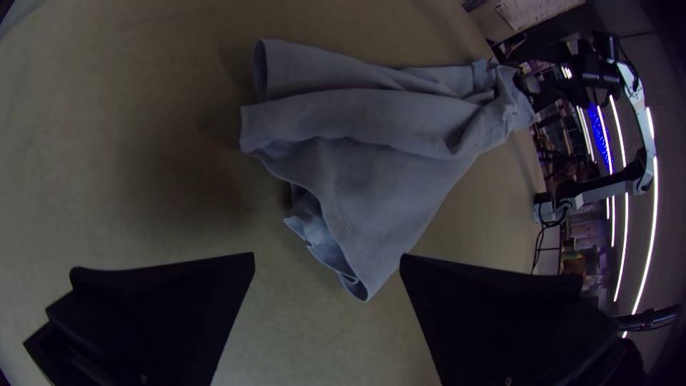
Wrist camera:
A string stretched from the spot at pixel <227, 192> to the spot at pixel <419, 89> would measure 8 in.
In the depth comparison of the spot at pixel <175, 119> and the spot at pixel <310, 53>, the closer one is the spot at pixel <175, 119>.
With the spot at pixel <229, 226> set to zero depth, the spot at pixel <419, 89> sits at 3 in.
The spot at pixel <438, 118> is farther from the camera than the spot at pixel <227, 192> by 3 in.
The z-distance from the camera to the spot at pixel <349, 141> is 7 in.
